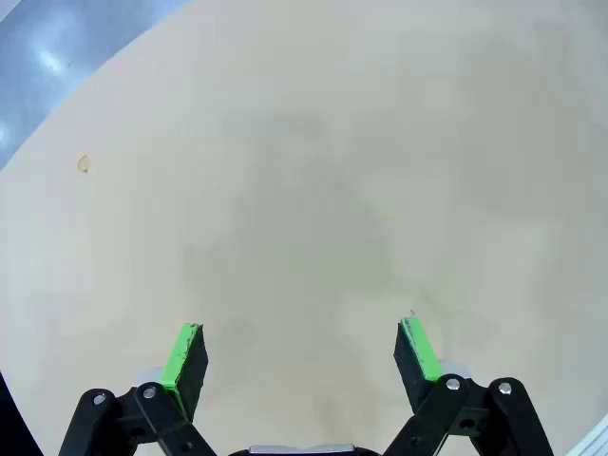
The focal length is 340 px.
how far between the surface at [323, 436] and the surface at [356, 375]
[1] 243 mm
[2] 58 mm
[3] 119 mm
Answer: [2] 58 mm
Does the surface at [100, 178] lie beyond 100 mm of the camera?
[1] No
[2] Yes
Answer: [2] Yes
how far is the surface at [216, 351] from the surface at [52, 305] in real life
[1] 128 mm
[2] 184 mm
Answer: [2] 184 mm
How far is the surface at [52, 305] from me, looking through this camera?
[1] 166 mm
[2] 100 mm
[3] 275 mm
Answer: [3] 275 mm
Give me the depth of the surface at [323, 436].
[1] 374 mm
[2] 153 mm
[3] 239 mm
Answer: [3] 239 mm
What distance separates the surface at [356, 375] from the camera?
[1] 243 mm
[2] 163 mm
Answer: [1] 243 mm
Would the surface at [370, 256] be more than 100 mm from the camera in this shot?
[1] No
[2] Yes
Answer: [2] Yes
